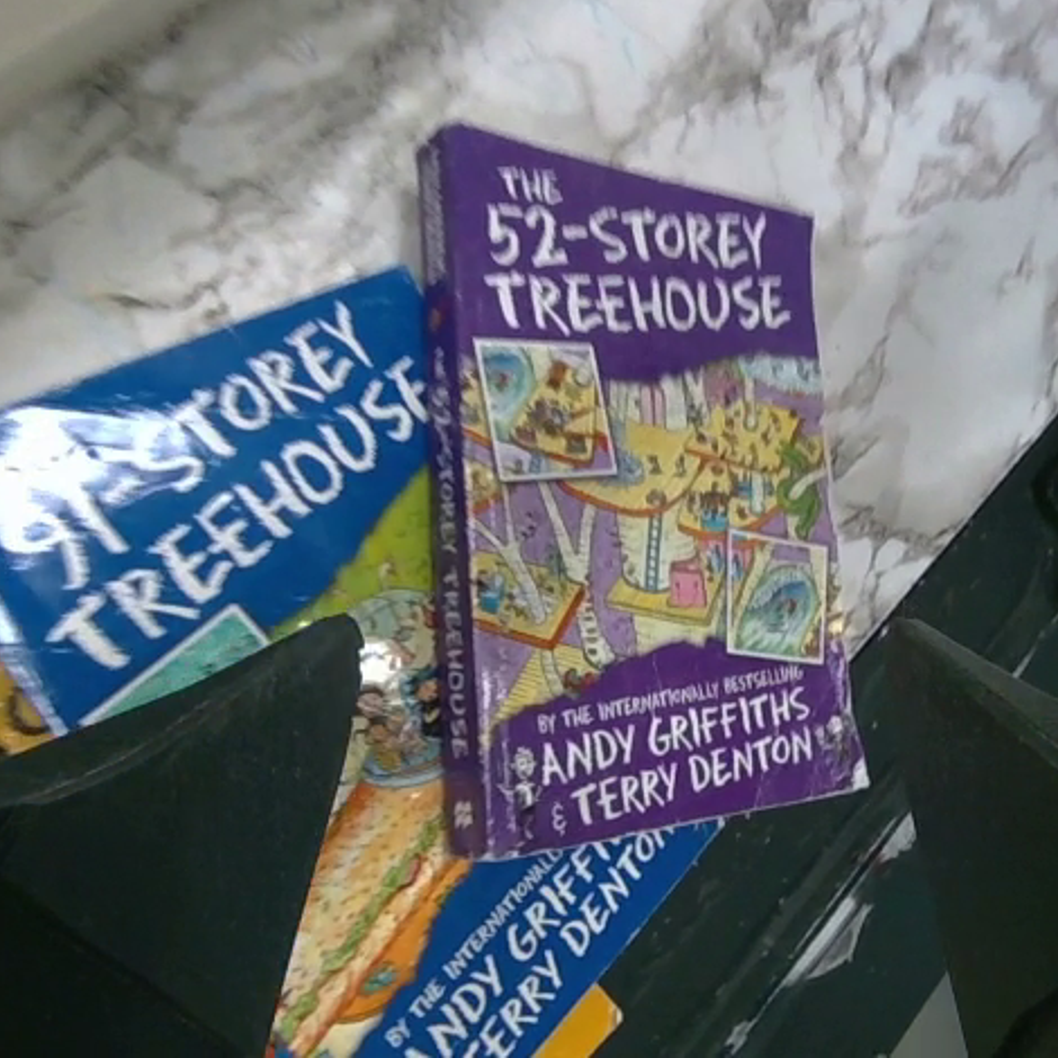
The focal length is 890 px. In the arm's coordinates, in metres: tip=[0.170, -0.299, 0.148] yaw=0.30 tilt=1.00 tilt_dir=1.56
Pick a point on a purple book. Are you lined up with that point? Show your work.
Purple book: pixel (644, 662)
Spot straight below the gripper: (499, 622)
Offset right in the picture ~ 0.044 m
Offset up in the picture ~ -0.013 m
Picture right, in the arm's axes = (cos(yaw), sin(yaw)) = (cos(0.30), sin(0.30)) = (0.955, 0.296)
Picture up, in the arm's axes = (-sin(yaw), cos(yaw)) = (-0.296, 0.955)
Move = offset right * picture right + offset up * picture up = 0.044 * (0.955, 0.296) + (-0.013) * (-0.296, 0.955) = (0.046, 0.001) m
New position = tip + move = (0.170, -0.299) + (0.046, 0.001) = (0.216, -0.298) m
Distance to move = sqrt(0.046**2 + 0.001**2) = 0.046 m
Lined up (within 0.02 m)? 0.046 >= 0.02, so no
